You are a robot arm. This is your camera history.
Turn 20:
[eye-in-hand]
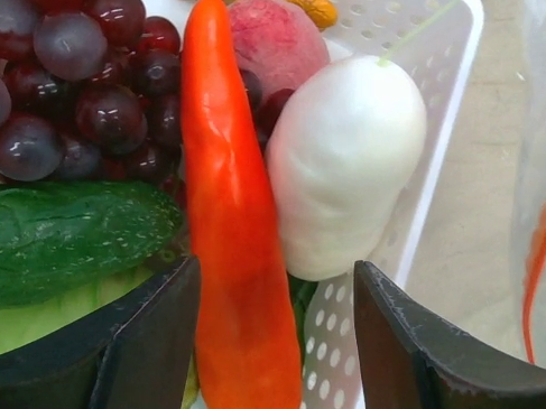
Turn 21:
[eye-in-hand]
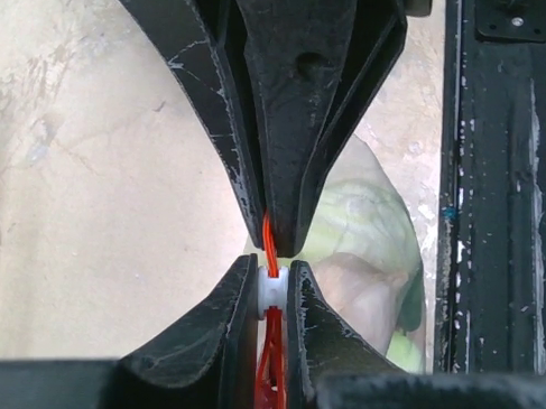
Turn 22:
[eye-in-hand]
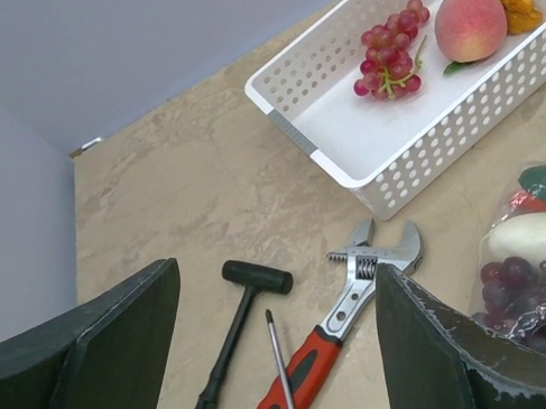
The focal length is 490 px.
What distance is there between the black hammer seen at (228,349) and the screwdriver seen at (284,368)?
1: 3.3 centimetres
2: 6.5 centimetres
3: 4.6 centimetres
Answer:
2
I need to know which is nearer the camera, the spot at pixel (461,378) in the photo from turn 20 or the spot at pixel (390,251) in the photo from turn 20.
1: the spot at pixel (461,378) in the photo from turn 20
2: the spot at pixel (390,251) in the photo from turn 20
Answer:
1
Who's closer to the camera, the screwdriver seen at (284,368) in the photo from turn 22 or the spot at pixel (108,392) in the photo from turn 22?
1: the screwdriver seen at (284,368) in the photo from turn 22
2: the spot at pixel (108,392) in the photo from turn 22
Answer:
2
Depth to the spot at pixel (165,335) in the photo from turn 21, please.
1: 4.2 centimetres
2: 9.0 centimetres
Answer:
2
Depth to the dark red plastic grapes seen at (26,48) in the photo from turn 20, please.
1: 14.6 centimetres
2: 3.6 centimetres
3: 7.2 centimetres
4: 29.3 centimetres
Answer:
1
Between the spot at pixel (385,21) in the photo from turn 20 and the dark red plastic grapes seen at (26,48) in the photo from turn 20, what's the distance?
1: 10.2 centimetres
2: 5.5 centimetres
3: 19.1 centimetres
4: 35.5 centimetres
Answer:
3
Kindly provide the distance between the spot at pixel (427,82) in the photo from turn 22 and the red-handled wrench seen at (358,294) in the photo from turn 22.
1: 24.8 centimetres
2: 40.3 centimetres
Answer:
1
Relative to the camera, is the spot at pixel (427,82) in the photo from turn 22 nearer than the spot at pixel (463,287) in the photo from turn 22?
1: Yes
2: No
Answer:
2
